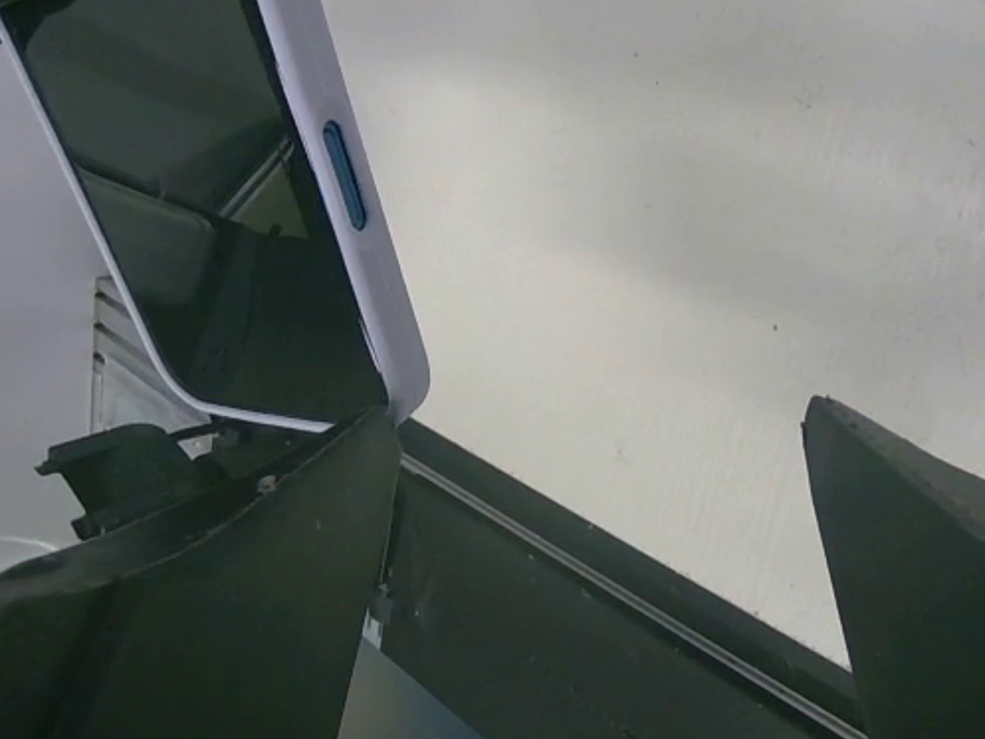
the phone along-axis offset from the gripper tips:
4 centimetres
the phone horizontal side vs hand:
Left
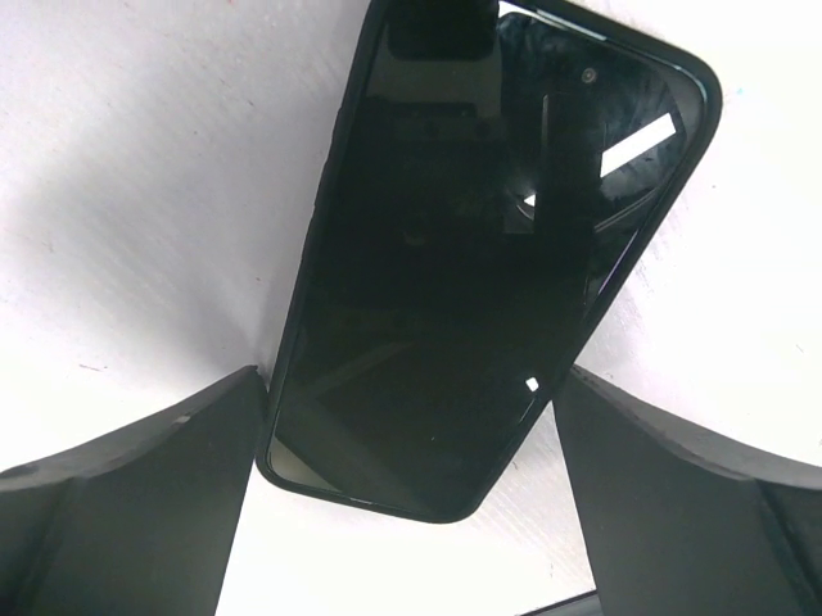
the phone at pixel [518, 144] horizontal side vs hand:
Right
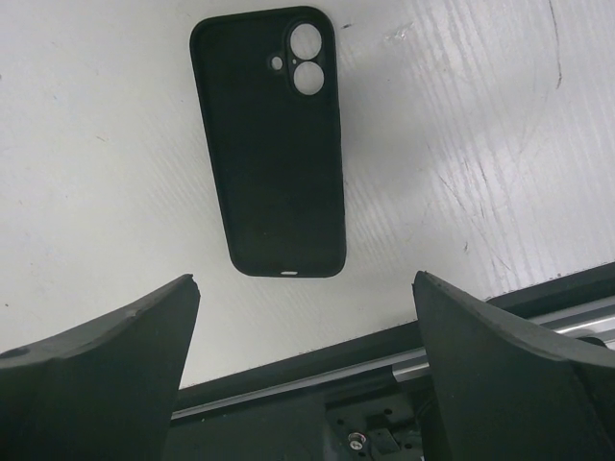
the black phone case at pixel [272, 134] horizontal side vs hand:
Left
